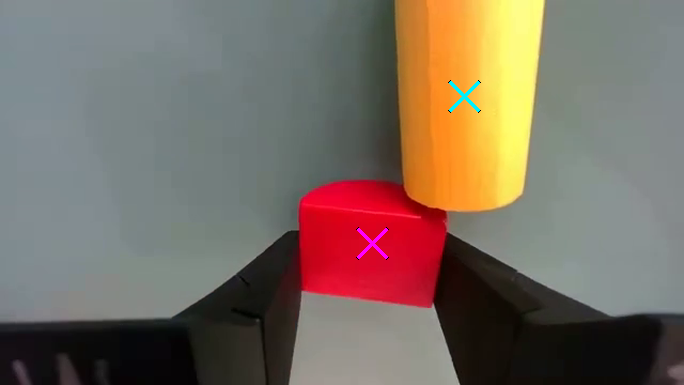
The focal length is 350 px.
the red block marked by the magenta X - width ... 0.038 m
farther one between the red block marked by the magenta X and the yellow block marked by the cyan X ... the red block
